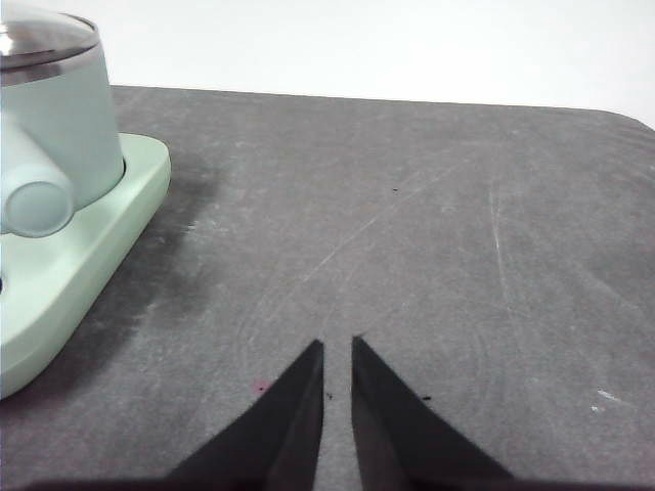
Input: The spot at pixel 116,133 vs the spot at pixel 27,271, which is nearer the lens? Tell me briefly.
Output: Should be the spot at pixel 27,271.
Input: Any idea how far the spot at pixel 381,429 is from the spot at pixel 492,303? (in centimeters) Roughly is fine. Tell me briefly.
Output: approx 26 cm
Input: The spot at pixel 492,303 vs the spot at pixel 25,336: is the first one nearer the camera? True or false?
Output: false
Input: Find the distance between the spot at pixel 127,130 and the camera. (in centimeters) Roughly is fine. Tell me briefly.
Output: 54 cm, roughly.
